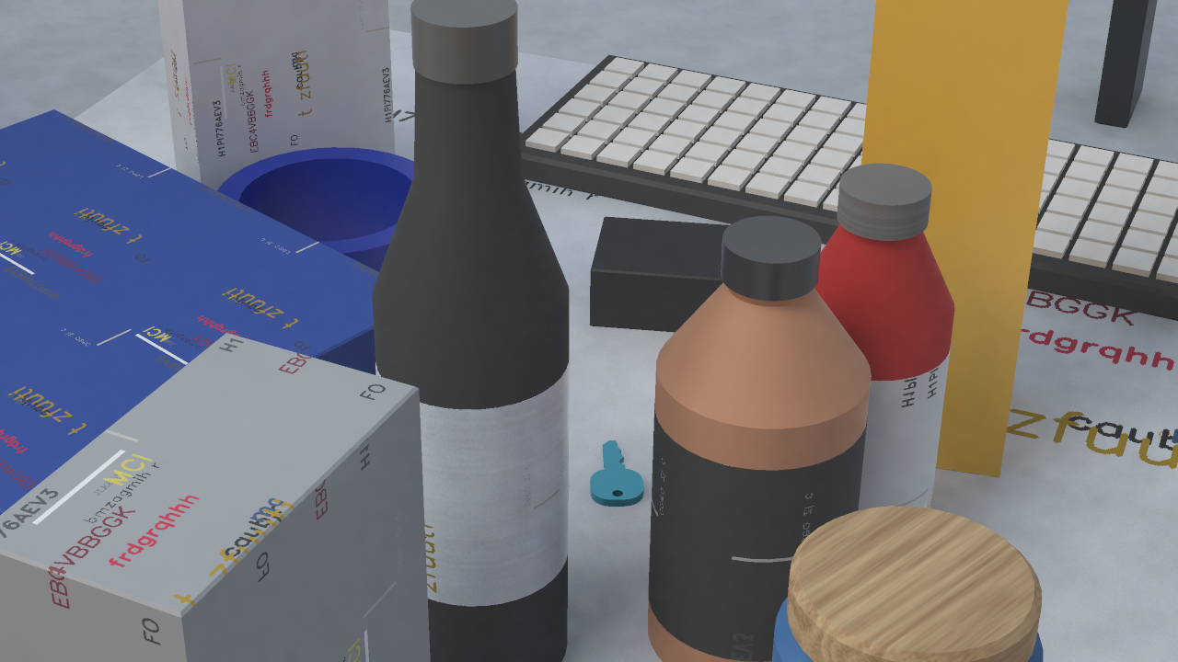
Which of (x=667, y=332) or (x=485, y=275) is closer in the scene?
(x=485, y=275)

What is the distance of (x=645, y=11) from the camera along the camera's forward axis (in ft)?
10.763

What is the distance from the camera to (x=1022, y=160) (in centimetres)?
69.6

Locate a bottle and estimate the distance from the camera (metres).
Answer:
(749,445), 0.607 metres

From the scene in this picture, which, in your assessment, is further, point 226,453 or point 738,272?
point 738,272

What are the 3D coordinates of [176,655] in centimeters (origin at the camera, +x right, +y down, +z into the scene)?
(-9.3, 7.3, 45.0)

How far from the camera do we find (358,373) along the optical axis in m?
0.528

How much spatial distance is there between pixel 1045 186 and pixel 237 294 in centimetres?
40.8

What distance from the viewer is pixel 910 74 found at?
27.16 inches

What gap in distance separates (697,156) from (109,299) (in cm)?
33.8

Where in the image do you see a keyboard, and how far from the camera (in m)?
(804, 156), 0.960 m

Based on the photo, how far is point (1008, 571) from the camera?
1.575ft

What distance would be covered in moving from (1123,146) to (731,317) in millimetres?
2388

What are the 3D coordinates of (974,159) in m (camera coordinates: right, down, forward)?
(0.135, -0.060, 0.700)

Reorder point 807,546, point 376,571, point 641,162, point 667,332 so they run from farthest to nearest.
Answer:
point 641,162
point 667,332
point 376,571
point 807,546

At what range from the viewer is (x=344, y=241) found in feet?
2.692

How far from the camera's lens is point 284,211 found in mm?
889

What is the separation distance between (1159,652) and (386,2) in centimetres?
42.9

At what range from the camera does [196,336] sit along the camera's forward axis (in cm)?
69.5
